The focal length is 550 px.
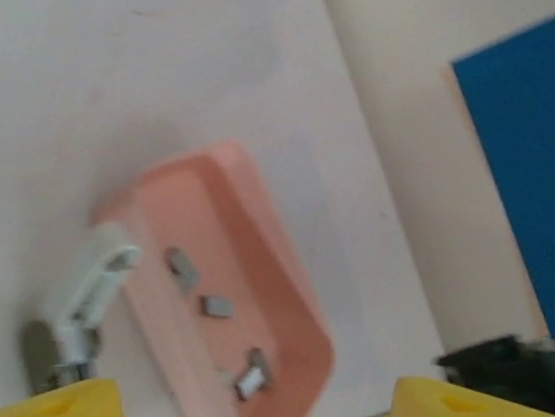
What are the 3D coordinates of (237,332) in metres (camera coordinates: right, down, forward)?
(-0.028, 0.086, 0.382)

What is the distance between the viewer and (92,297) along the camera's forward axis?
0.781 feet

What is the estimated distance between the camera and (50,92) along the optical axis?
31.0cm

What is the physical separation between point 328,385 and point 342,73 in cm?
45.9

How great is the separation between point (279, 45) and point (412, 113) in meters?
0.287

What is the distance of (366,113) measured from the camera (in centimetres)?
85.5

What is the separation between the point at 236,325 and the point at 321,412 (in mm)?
120

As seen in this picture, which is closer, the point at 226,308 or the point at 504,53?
the point at 226,308

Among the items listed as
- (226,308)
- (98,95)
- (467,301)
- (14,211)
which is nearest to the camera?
(14,211)

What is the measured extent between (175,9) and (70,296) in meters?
0.307

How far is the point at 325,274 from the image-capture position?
1.748 ft

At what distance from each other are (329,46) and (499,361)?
632mm

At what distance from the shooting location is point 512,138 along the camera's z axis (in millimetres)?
760

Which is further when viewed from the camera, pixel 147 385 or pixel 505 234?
pixel 505 234

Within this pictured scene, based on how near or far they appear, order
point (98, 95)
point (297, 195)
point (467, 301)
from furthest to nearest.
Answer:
1. point (467, 301)
2. point (297, 195)
3. point (98, 95)

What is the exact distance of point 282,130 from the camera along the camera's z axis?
1.816ft

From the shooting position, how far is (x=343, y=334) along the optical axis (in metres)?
0.522

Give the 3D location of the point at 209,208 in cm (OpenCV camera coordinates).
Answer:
(-5.0, 0.0, 40.1)

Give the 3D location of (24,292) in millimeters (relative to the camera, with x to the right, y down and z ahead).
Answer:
(-121, 40, 256)

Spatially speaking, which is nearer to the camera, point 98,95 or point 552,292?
point 98,95

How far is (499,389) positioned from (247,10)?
0.481m

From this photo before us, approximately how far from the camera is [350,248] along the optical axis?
1.970 ft

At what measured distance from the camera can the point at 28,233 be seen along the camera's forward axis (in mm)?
268
